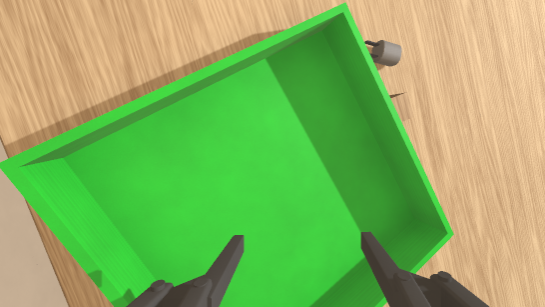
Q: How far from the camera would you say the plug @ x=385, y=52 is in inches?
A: 10.2 inches.
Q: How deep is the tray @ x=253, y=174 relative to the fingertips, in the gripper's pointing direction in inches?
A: 3.7 inches.
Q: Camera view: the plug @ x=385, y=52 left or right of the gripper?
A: Right.
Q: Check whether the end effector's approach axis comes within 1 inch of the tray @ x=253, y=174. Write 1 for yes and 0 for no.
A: 0
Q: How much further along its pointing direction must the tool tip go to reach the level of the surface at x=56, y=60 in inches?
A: 2.0 inches.
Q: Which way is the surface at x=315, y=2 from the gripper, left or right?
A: Right.
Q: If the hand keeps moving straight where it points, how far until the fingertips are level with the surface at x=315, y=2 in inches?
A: 4.6 inches.
